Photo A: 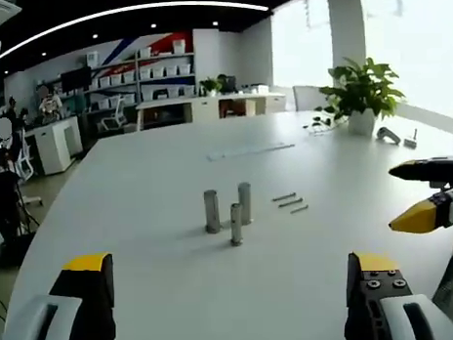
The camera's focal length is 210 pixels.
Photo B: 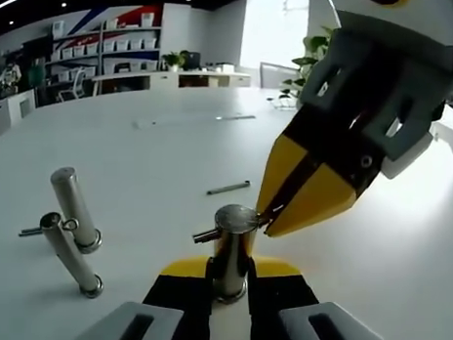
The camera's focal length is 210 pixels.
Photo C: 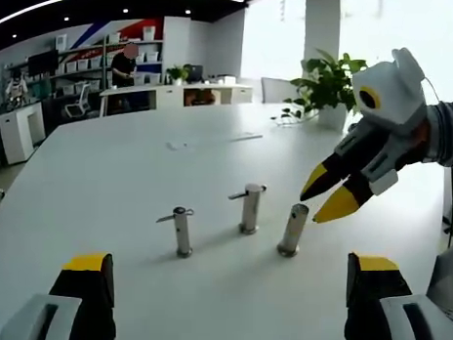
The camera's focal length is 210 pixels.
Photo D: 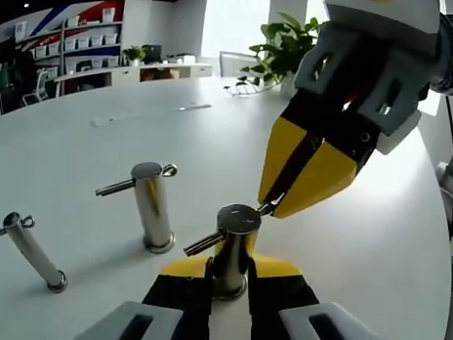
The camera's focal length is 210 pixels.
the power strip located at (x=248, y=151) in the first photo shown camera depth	0.628 m
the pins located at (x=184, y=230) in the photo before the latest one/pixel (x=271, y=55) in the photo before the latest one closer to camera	the pins located at (x=184, y=230) in the photo before the latest one
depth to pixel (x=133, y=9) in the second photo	3.730 m
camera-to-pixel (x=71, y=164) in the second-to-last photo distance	0.402 m
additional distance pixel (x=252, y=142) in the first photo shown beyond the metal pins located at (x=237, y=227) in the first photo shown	0.457 m
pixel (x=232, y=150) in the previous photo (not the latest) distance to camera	0.524 m
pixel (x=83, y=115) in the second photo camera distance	0.461 m
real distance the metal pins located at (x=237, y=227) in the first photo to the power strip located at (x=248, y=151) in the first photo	0.392 m
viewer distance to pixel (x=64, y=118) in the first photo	3.066 m
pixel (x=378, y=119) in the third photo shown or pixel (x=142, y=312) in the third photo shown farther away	pixel (x=378, y=119) in the third photo shown
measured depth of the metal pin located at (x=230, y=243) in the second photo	0.087 m
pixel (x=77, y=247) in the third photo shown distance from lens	0.199 m
